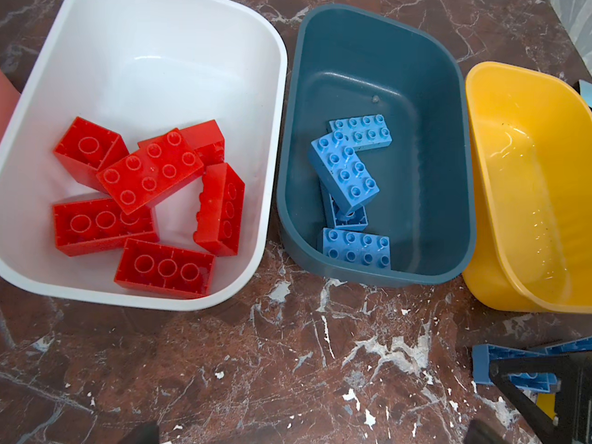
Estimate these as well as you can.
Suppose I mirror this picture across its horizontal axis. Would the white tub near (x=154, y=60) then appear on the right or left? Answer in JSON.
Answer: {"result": "left"}
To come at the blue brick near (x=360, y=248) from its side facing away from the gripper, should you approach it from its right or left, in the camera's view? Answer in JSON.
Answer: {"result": "right"}
